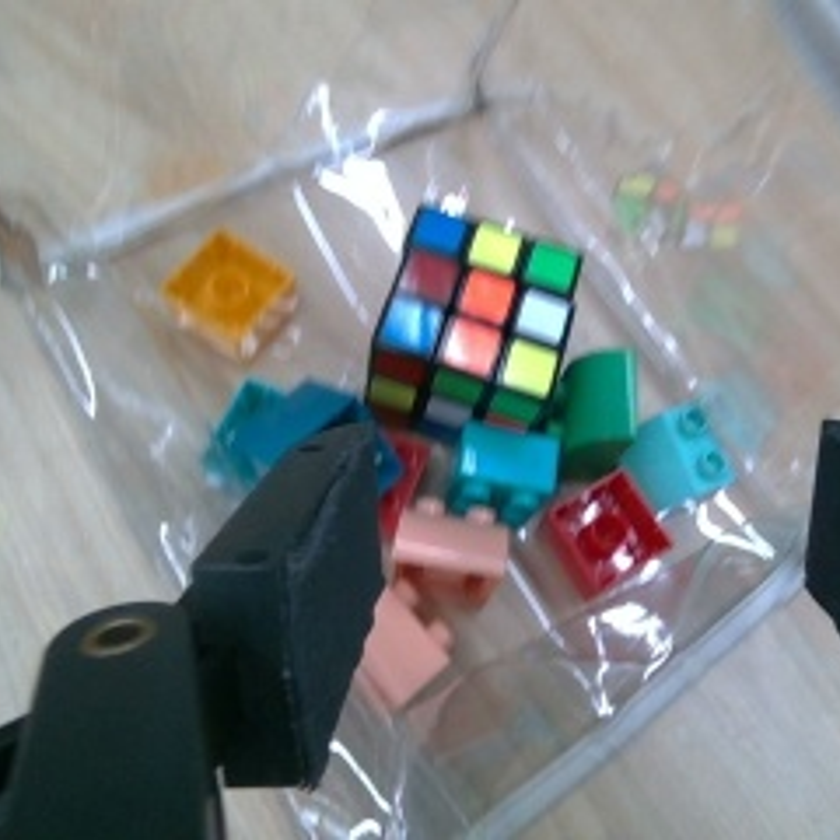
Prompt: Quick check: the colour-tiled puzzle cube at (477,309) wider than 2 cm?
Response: yes

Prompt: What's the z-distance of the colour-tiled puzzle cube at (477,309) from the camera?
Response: approximately 0.229 m

